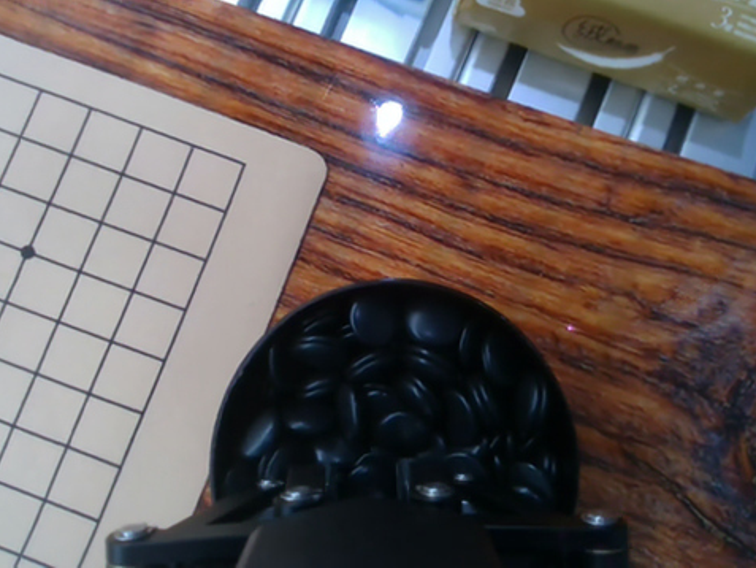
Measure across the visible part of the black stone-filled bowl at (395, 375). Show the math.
Actual span ≈ 11.8 cm
Edges: (230, 385), (564, 400)
Span in the image = sqrt((564 - 230)^2 + (400 - 385)^2) = 334 px
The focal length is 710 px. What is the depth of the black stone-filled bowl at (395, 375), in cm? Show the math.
Depth = focal length * actual span / span in the image = 710 * 11.8 / 334 = 25.1 cm
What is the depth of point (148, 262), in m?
0.30
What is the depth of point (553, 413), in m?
0.26
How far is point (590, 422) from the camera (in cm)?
29.8
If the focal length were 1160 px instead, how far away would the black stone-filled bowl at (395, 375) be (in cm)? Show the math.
Depth = focal length * actual span / span in the image = 1160 * 11.8 / 334 = 41.0 cm
